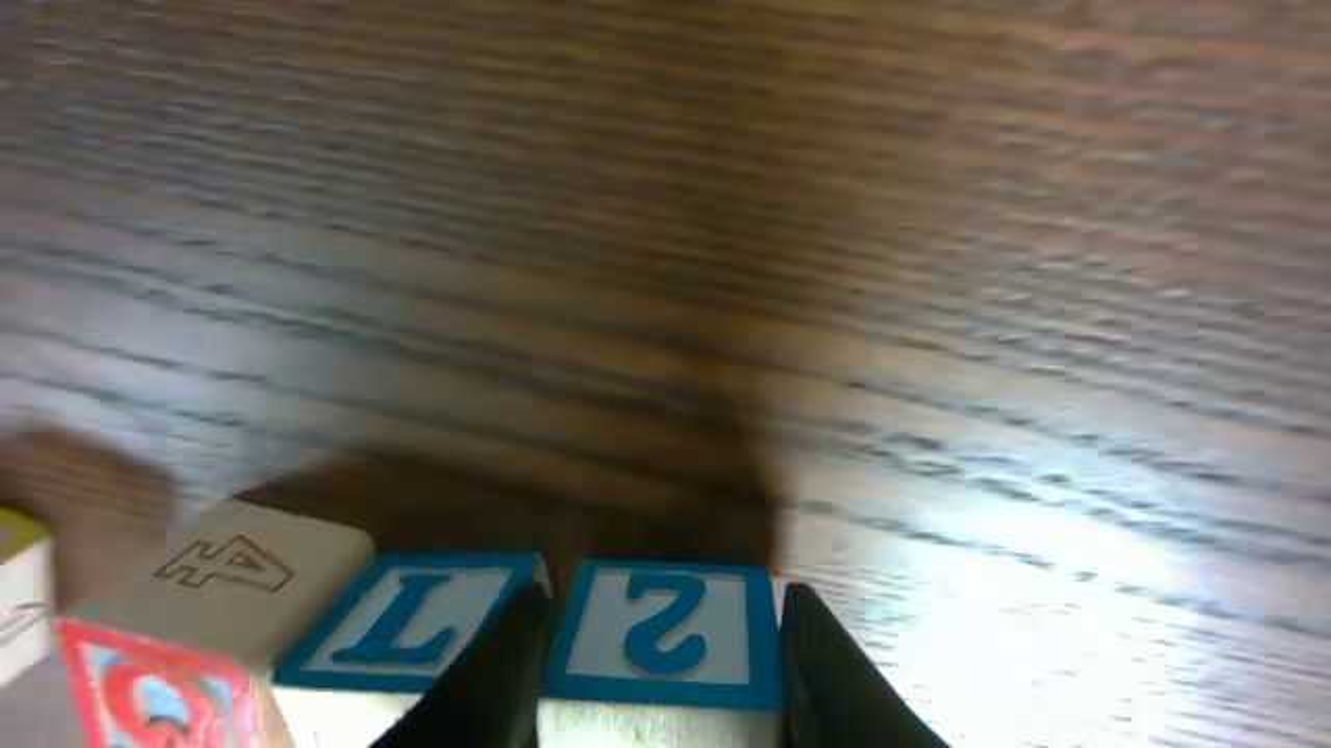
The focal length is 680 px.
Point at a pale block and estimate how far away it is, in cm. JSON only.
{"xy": [662, 672], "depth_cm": 7.8}
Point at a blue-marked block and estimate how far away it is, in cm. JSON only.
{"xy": [389, 636], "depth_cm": 9.4}
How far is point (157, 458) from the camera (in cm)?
11.8
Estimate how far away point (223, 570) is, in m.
0.10
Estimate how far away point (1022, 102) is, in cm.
7.7
